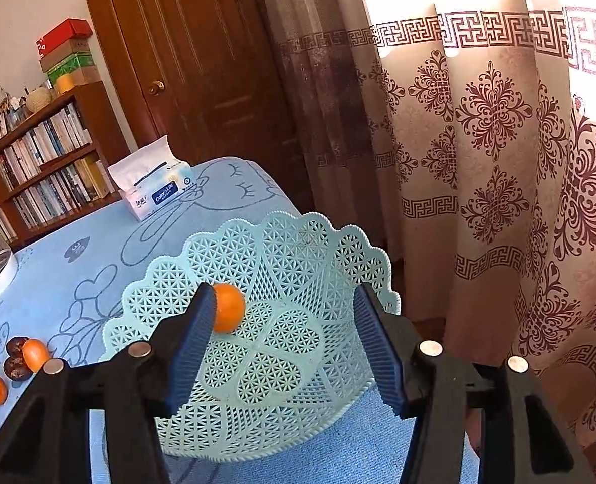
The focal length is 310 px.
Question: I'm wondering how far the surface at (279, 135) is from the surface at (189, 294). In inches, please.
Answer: ~48.5 in

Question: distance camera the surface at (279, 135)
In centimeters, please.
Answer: It's roughly 137.4 cm from the lens.

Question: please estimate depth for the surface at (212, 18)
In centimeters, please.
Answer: Depth: 104.1 cm.

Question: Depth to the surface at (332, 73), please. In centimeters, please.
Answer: Depth: 83.3 cm.

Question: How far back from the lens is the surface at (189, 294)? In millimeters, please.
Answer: Close to 270 mm.

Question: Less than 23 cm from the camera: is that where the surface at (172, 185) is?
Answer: No.

